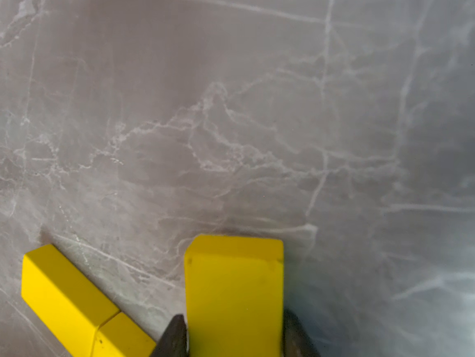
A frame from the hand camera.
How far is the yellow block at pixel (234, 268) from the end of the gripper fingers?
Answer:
1.0 inches.
